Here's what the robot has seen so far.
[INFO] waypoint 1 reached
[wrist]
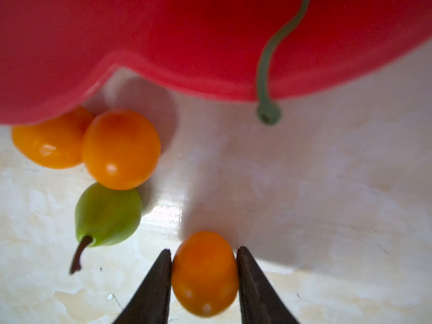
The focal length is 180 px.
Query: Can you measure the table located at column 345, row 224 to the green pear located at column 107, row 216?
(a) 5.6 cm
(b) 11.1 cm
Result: b
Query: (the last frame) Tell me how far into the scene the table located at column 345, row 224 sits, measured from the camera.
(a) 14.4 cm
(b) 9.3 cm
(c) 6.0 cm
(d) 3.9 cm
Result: b
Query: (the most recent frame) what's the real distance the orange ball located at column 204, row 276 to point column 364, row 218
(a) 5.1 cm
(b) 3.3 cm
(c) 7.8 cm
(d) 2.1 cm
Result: c
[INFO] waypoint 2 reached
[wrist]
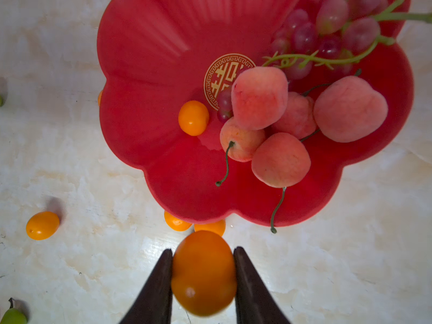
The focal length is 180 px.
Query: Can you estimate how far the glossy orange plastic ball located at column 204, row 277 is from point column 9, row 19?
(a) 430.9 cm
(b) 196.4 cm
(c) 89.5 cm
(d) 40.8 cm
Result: d
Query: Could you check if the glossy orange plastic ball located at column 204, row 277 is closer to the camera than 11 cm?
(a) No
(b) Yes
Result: b
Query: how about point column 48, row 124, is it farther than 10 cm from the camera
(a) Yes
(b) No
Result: a
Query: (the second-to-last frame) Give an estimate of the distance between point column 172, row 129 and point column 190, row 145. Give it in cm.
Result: 1.2 cm.
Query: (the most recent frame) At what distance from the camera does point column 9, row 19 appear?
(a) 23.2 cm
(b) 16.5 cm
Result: a
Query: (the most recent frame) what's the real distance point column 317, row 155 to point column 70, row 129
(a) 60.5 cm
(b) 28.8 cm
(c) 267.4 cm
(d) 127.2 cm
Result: b
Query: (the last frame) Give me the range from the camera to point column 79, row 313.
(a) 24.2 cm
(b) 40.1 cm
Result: a
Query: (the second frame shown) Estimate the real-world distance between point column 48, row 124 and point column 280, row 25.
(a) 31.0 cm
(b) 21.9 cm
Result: a
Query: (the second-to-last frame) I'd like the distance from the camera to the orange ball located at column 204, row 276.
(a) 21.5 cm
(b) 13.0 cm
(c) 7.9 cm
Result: c
